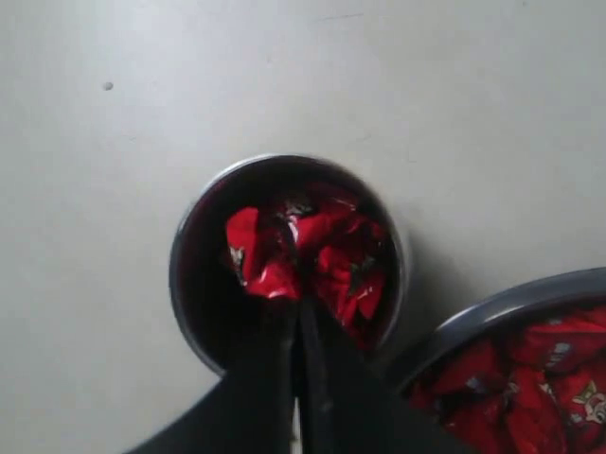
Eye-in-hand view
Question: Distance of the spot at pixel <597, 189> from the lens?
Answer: Roughly 186 millimeters.

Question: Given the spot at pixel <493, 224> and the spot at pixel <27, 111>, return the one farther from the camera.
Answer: The spot at pixel <27, 111>.

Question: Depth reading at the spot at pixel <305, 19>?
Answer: Roughly 216 millimeters.

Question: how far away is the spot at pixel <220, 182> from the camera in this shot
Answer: Roughly 139 millimeters.

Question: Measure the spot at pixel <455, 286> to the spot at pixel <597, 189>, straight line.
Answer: Roughly 67 millimeters.

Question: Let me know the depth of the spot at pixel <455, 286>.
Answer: Roughly 194 millimeters.

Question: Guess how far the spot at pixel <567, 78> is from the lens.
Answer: Roughly 192 millimeters.

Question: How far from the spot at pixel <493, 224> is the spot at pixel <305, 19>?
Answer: Roughly 124 millimeters.

